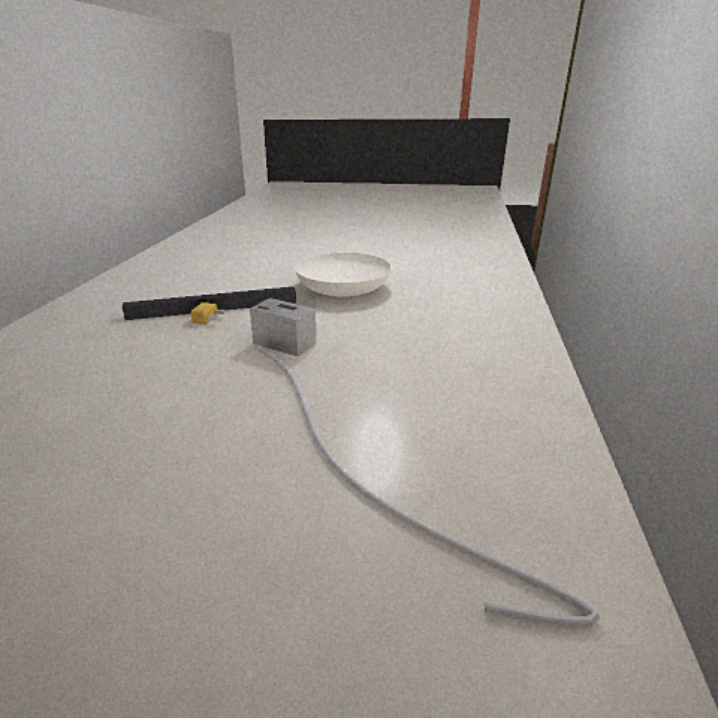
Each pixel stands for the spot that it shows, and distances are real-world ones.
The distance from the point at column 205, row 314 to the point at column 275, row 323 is 14 centimeters.
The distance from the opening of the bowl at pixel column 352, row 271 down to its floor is 4 centimeters.
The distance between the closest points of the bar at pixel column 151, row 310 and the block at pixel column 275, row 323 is 9 centimeters.
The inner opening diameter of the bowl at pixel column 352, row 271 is 15 centimeters.
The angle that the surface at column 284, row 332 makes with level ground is 90 deg.
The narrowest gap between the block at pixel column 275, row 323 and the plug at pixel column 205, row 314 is 8 centimeters.
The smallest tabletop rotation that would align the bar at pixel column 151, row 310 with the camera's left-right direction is 16 deg.
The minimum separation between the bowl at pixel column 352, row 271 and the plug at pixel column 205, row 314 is 13 centimeters.
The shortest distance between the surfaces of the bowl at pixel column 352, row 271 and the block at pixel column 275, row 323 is 11 centimeters.
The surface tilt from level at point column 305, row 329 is 90 deg.
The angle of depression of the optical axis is 29 deg.
